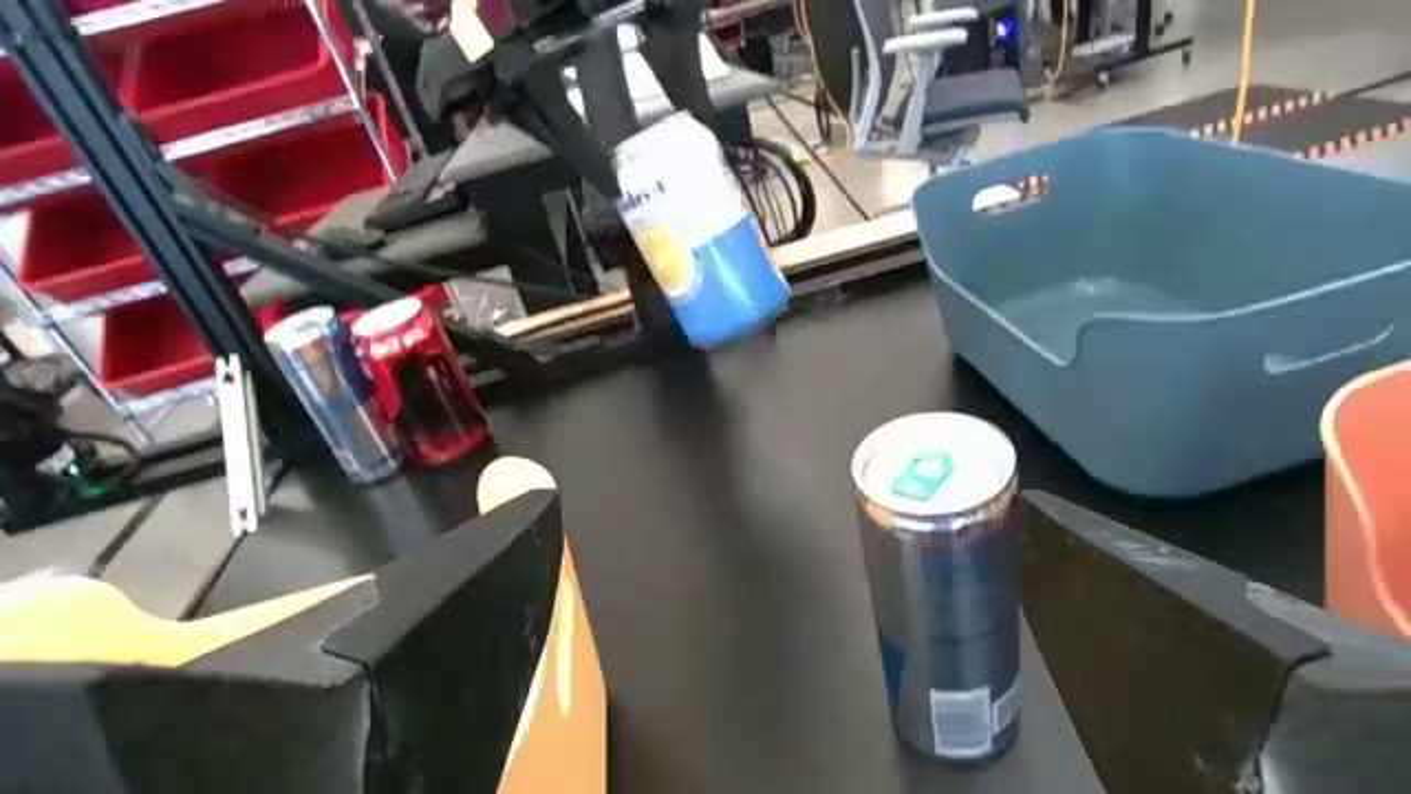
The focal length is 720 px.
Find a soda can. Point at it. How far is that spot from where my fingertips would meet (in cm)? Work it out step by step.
Where the fingertips would meet: pixel (784, 522), depth ≈ 10.9 cm
Soda can: pixel (311, 345), depth ≈ 51.8 cm
Forward = object depth − fingertip depth = 51.8 − 10.9 = 40.9 cm
Right of the fingertips ≈ -30.3 cm
Down from the fingertips ≈ -5.9 cm
Total distance = √(forward² + right² + down²) = √(40.9² + (-30.3)² + (-5.9)²) = 51.2 cm
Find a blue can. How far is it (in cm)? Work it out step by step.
Location: (693, 228)
Edges: (646, 131), (745, 331)
Apparent size = √((745 − 646)² + (331 − 131)²) = 223 px
Real size ≈ 11.5 cm
Distance from the camera = focal length × real size ÷ apparent size = 720 × 11.5 ÷ 223 = 37.1 cm
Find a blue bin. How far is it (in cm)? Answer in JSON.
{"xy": [1173, 296], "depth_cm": 50.8}
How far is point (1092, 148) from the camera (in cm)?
51.4
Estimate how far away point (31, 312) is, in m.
2.207
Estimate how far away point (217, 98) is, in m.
1.959
